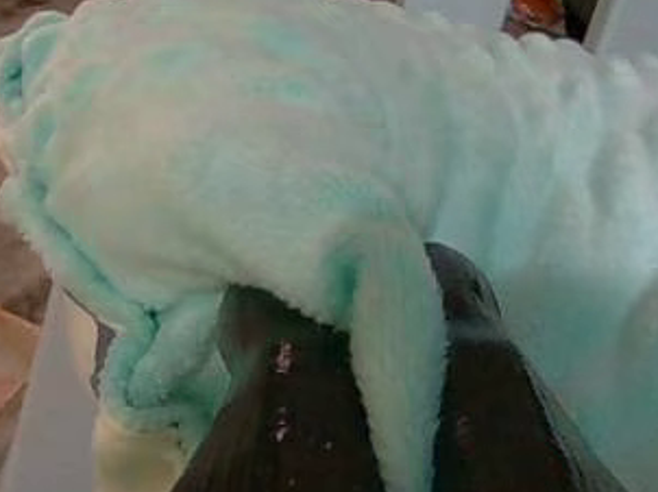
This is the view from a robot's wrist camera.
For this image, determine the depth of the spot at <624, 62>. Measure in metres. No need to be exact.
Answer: Approx. 0.19 metres.
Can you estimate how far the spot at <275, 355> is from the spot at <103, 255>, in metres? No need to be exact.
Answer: Approx. 0.04 metres.
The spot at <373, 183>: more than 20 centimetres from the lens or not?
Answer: No.
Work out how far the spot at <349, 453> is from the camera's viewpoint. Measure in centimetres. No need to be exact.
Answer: Approx. 6 centimetres.
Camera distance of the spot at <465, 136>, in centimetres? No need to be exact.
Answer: Approx. 15 centimetres.
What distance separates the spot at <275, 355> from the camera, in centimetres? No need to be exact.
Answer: Approx. 7 centimetres.
